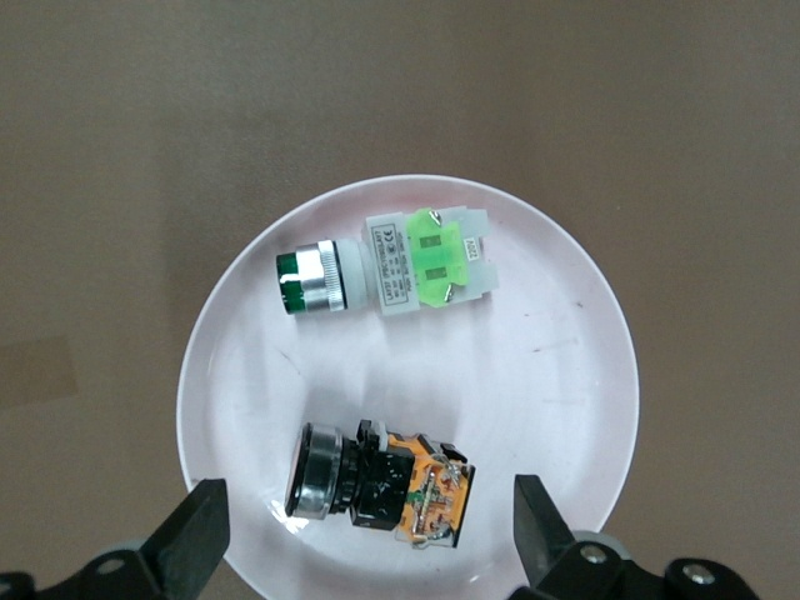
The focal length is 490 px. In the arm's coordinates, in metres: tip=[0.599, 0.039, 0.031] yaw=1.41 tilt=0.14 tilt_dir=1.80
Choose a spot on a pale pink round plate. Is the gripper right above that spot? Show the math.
Pale pink round plate: pixel (588, 325)
Where the gripper would land: (371, 475)
Gap right in the picture: about 0.098 m
Gap up in the picture: about 0.050 m
Picture right, in the arm's axes = (cos(yaw), sin(yaw)) = (cos(1.41), sin(1.41)) = (0.160, 0.987)
Picture up, in the arm's axes = (-sin(yaw), cos(yaw)) = (-0.987, 0.160)
Move = gap right * picture right + gap up * picture up = 0.098 * (0.160, 0.987) + 0.050 * (-0.987, 0.160) = (-0.034, 0.105) m
Target = tip + move = (0.599, 0.039) + (-0.034, 0.105) = (0.565, 0.144) m
Length of the move = sqrt((-0.034)^2 + 0.105^2) = 0.110 m
Lined up (within 0.02 m)? 0.110 >= 0.02, so no
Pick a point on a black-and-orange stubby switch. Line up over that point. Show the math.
Black-and-orange stubby switch: pixel (381, 485)
Where the gripper would land: (371, 475)
Gap right in the picture: about 0.004 m
Gap up in the picture: about -0.004 m
Picture right, in the arm's axes = (cos(yaw), sin(yaw)) = (cos(1.41), sin(1.41)) = (0.160, 0.987)
Picture up, in the arm's axes = (-sin(yaw), cos(yaw)) = (-0.987, 0.160)
Move = gap right * picture right + gap up * picture up = 0.004 * (0.160, 0.987) + (-0.004) * (-0.987, 0.160) = (0.005, 0.003) m
Target = tip + move = (0.599, 0.039) + (0.005, 0.003) = (0.604, 0.042) m
Length of the move = sqrt(0.005^2 + 0.003^2) = 0.006 m
Lined up already (within 0.02 m)? 0.006 < 0.02, so yes
